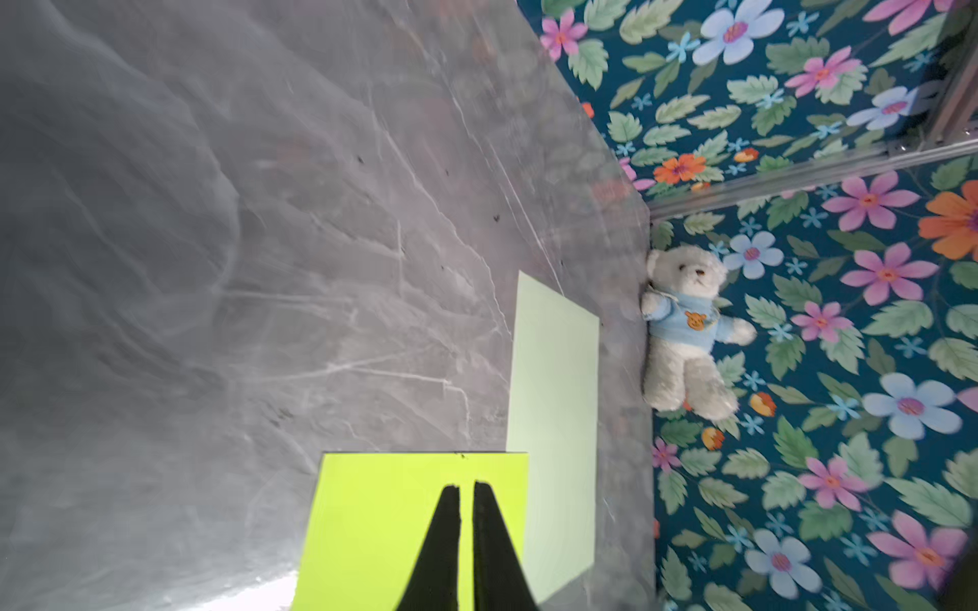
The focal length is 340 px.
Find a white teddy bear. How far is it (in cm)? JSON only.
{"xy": [687, 272], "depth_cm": 65.4}
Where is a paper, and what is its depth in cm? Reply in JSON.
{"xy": [551, 431], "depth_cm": 38.4}
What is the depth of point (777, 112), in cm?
53.1
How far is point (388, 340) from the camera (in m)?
0.227
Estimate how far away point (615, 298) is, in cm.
56.4
